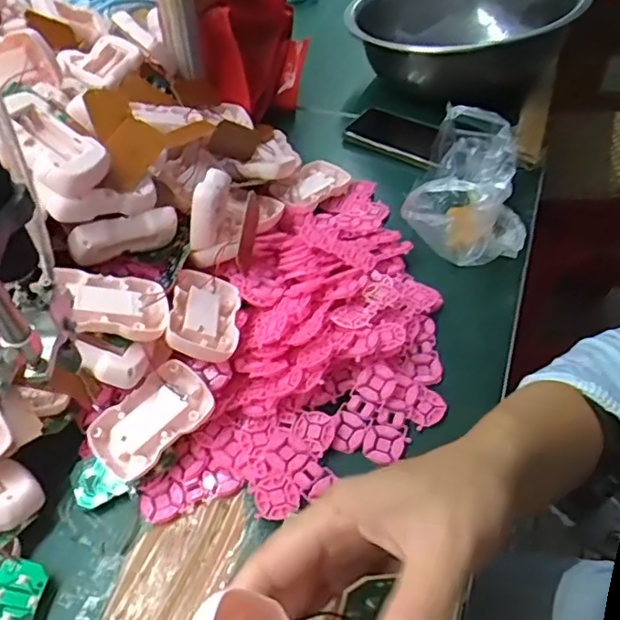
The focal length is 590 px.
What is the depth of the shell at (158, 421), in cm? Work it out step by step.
Endpoints: (101, 463), (199, 376)
True size ≈ 9.6 cm
Apparent size = sqrt((199 - 101)^2 + (463 - 376)^2) = 131 px
Depth = focal length * true size / apparent size = 590 * 9.6 / 131 = 43.2 cm
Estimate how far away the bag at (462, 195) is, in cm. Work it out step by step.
Endpoints: (460, 105), (460, 266)
True size ≈ 15.7 cm
Apparent size = 266 - 105 = 161 px
Depth = focal length * true size / apparent size = 590 * 15.7 / 161 = 57.5 cm
